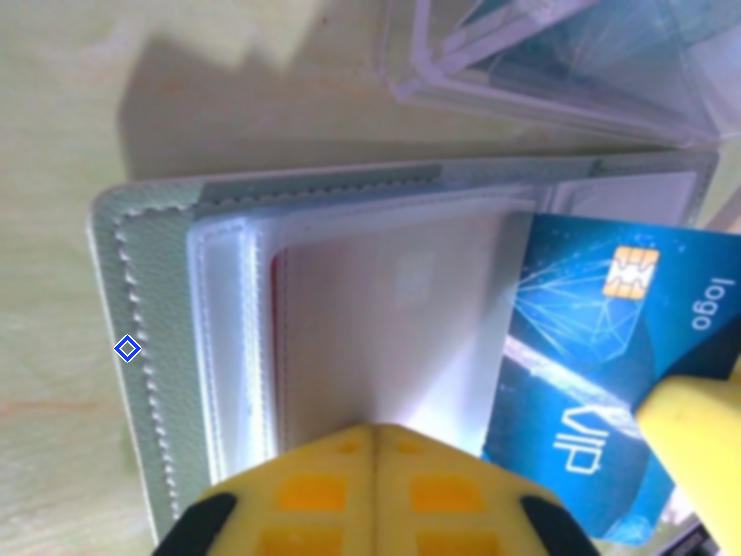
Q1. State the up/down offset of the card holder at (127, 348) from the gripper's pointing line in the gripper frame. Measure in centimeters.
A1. Up: 2.9 cm

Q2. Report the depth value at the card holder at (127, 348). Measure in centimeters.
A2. 7.0 cm

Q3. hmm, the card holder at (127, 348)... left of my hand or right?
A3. Left

